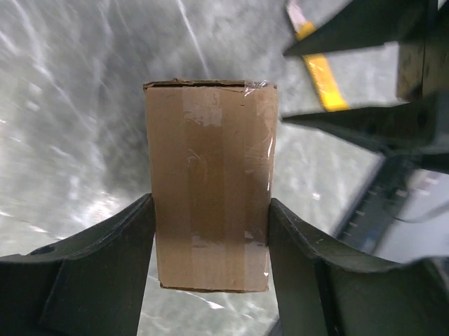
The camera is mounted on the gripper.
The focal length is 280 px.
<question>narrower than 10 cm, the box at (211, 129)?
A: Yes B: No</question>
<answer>A</answer>
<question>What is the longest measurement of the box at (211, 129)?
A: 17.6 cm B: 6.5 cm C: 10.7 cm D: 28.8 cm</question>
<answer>C</answer>
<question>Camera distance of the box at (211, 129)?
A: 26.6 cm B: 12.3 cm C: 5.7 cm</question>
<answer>B</answer>
